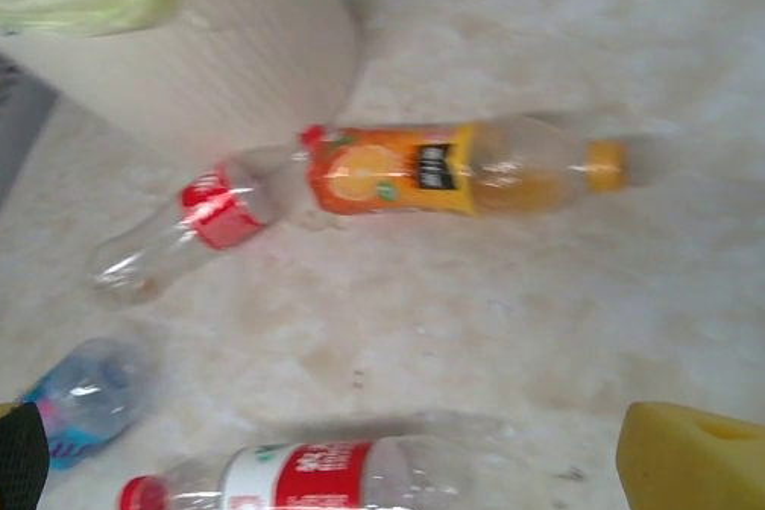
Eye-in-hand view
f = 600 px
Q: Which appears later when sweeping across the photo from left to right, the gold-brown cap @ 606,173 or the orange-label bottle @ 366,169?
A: the gold-brown cap
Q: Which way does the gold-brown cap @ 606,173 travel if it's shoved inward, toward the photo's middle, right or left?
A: left
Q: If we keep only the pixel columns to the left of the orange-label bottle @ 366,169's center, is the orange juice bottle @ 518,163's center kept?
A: no
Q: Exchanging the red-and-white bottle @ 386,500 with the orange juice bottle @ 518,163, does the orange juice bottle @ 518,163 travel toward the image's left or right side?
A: left
